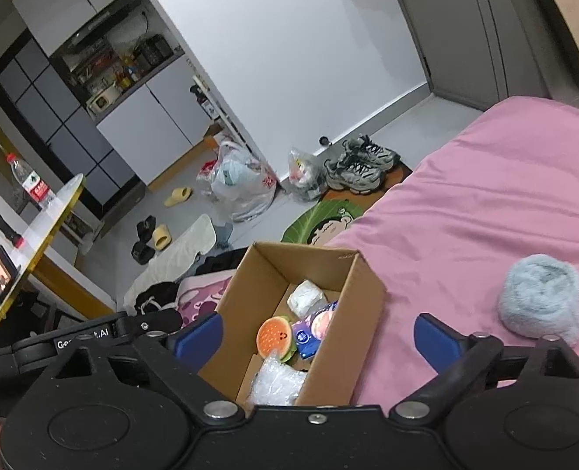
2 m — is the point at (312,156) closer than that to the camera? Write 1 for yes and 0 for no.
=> 1
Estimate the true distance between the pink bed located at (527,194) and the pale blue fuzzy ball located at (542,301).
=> Around 0.189 m.
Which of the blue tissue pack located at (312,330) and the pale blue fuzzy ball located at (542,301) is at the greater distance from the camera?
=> The blue tissue pack.
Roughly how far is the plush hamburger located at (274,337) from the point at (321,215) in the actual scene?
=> Around 0.891 m.
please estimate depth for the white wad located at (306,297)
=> Around 0.389 m.
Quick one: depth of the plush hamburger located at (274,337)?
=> Around 0.377 m.
